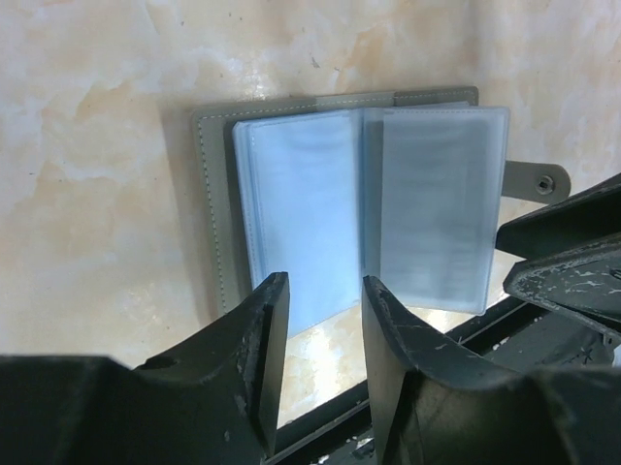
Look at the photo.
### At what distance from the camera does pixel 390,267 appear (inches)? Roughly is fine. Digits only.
8

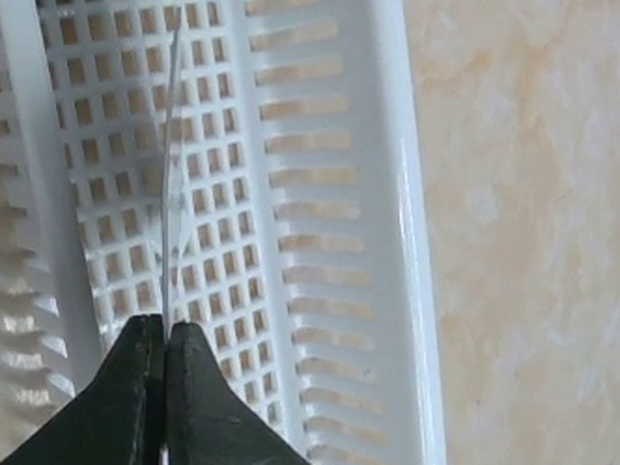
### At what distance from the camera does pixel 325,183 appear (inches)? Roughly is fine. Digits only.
9

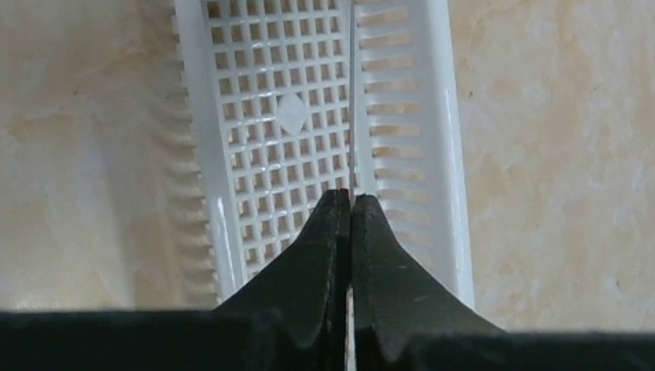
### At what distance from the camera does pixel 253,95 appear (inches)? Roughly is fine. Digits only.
9

